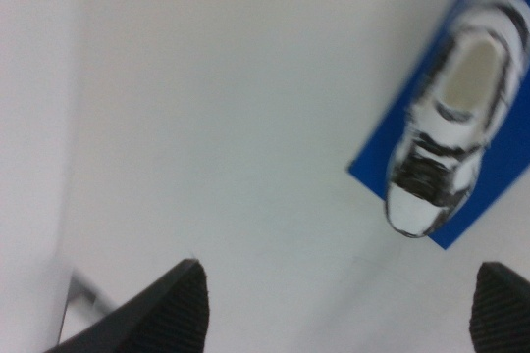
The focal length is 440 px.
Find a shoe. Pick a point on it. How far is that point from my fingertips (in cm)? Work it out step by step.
Where the fingertips would meet: at (334, 298), depth ~ 11.9 cm
Shoe: at (419, 158), depth ~ 26.0 cm
Ahead = object depth - fingertip depth = 26.0 - 11.9 = 14.1 cm
Right of the fingertips ~ 5.9 cm
Down from the fingertips ~ -4.4 cm
Straight-line distance = sqrt(ahead**2 + right**2 + down**2) = sqrt(14.1**2 + 5.9**2 + (-4.4)**2) = 15.9 cm
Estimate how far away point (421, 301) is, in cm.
37.9
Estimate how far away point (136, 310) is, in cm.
9.0
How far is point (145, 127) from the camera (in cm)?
46.5
